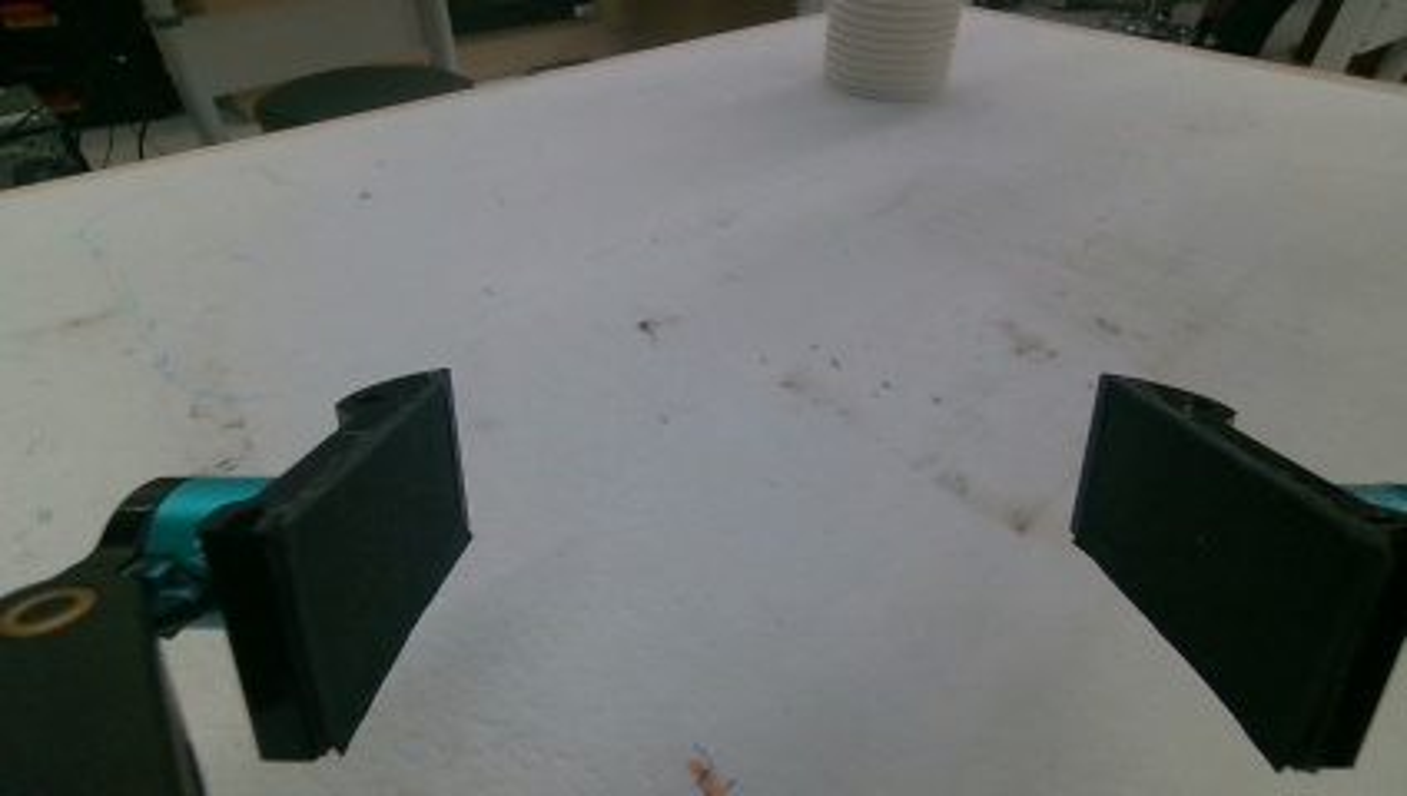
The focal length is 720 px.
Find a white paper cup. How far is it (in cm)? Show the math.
Location: (890, 38)
Edges: (827, 49), (950, 49)
Span in pixels = 950 - 827 = 123 px
True span ≈ 6.7 cm
Depth = focal length · true span / span in pixels = 720 · 6.7 / 123 = 39.2 cm
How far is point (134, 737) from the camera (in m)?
0.045
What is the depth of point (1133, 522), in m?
0.076
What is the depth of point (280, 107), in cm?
99.0
